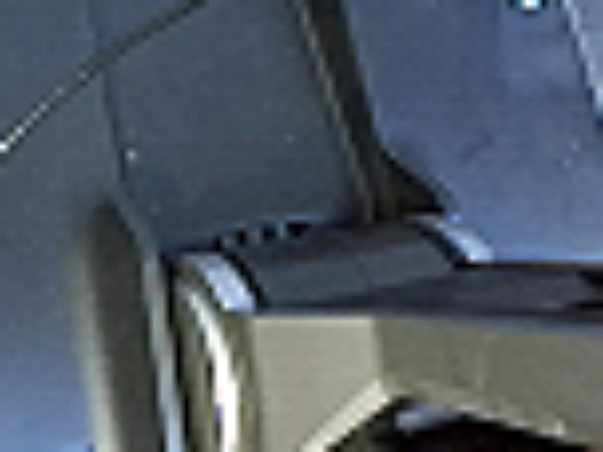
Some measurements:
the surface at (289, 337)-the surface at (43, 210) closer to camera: The surface at (289, 337)
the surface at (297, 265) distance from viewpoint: 37.4 cm
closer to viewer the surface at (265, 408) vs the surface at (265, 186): The surface at (265, 408)
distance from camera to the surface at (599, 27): 108.7 cm
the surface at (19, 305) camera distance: 37.8 cm
